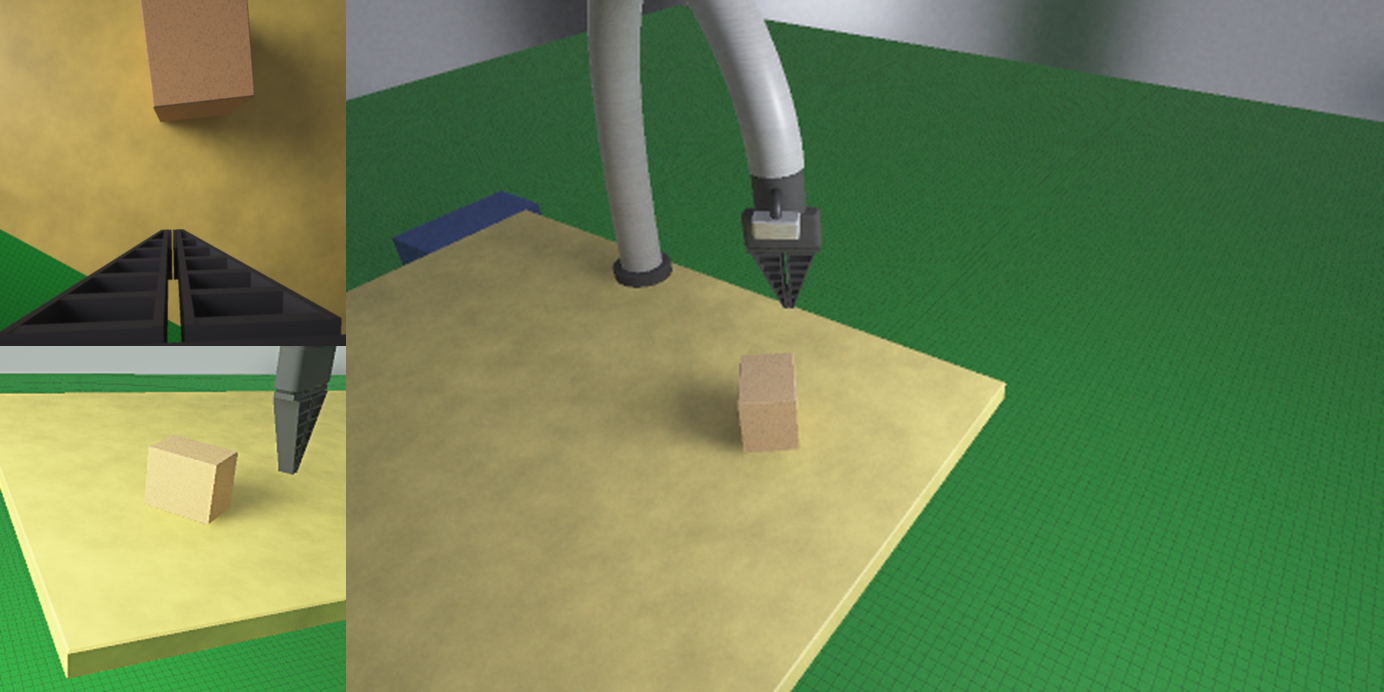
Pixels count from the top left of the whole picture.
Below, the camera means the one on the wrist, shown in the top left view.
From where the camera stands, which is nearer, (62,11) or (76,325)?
(76,325)

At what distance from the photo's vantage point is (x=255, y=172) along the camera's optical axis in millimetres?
222

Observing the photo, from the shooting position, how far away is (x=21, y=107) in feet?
0.710

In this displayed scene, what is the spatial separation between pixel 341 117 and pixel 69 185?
27.5cm

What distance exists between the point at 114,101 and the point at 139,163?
6.4cm

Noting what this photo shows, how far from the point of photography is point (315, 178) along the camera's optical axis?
222 mm

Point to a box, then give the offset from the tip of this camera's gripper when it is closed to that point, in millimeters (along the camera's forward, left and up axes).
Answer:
(198,56), offset (3, -16, 113)

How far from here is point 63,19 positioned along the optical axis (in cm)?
20.8

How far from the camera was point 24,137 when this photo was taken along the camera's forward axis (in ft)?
0.719

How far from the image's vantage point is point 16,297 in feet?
3.846

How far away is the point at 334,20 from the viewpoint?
0.677 feet

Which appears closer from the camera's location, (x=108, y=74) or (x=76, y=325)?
(x=76, y=325)

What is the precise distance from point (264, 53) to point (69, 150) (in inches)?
8.22

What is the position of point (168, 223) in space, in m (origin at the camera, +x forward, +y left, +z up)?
(0.228, 0.005, -0.051)

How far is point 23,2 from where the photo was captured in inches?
8.13

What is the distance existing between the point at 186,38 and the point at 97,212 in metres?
0.172

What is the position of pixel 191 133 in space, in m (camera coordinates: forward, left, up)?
(0.218, -0.018, 0.038)
